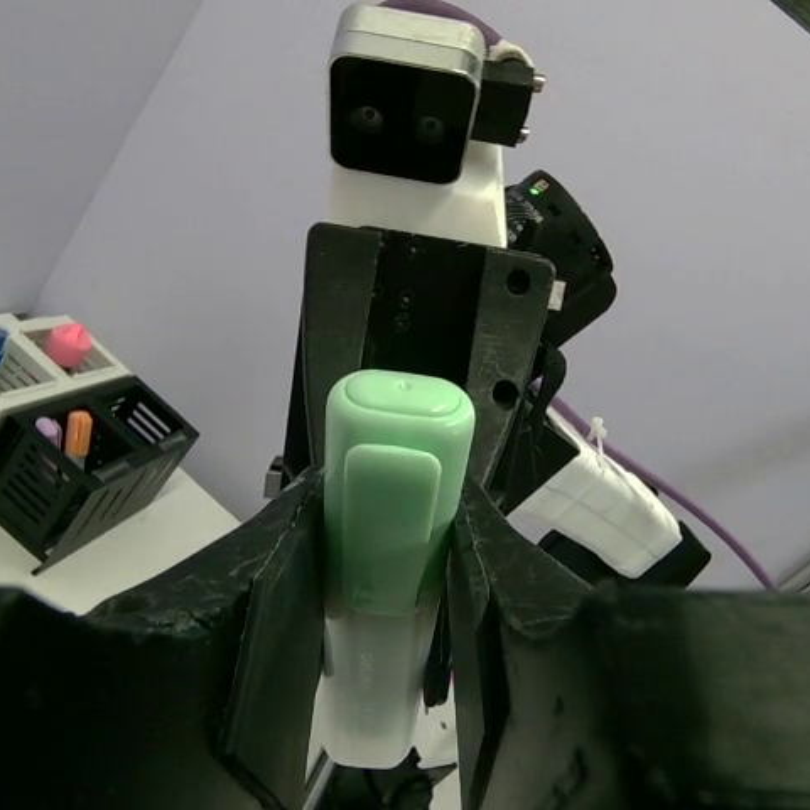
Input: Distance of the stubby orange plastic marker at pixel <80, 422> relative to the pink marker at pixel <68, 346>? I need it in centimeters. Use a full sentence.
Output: A string stretched from the pink marker at pixel <68, 346> to the stubby orange plastic marker at pixel <80, 422> would measure 10cm.
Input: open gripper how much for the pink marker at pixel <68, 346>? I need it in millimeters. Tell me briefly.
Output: The pink marker at pixel <68, 346> has a width of 49mm.
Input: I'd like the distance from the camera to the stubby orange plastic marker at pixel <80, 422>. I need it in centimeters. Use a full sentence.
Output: The stubby orange plastic marker at pixel <80, 422> is at a depth of 67cm.
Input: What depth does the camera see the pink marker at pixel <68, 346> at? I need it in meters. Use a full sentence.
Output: The camera sees the pink marker at pixel <68, 346> at a depth of 0.72m.
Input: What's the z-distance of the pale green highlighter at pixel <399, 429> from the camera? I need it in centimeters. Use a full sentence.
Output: The range from the camera to the pale green highlighter at pixel <399, 429> is 10cm.
